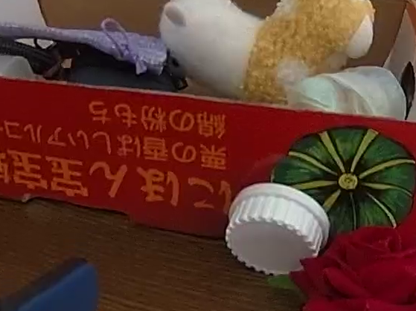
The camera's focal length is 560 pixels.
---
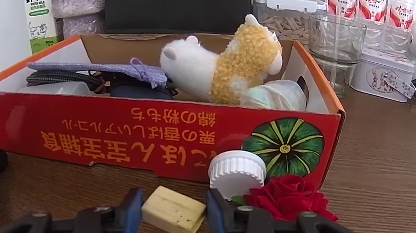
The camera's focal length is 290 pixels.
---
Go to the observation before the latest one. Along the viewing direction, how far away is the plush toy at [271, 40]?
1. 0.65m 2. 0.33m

2. 0.33m

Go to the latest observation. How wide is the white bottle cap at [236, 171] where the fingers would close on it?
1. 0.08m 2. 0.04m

2. 0.04m

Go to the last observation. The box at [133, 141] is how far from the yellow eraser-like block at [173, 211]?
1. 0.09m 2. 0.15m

1. 0.09m

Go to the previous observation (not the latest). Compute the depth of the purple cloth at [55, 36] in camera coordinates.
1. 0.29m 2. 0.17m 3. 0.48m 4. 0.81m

1. 0.29m

